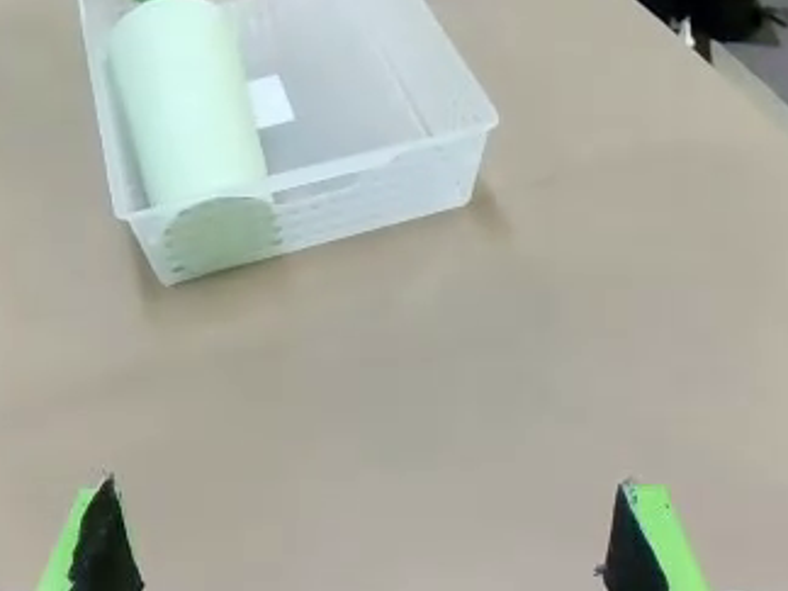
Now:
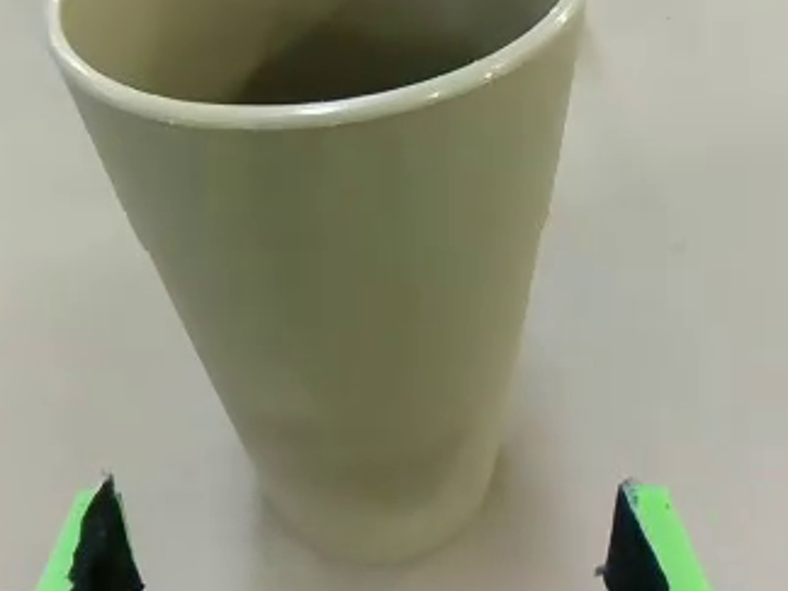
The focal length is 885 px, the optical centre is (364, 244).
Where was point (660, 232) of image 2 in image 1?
[572, 349]
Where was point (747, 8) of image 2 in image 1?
[609, 158]
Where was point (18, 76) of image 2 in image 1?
[56, 284]
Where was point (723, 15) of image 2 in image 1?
[592, 168]
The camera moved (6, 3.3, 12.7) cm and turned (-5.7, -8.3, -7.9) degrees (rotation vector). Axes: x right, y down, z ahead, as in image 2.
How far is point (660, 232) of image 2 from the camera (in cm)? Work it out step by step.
Same point in image 1: (572, 349)
Lens distortion: too large to triangulate
Depth ≈ 29.9 cm
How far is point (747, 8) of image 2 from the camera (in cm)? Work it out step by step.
Same point in image 1: (609, 158)
Lens distortion: too large to triangulate
Depth ≈ 39.2 cm
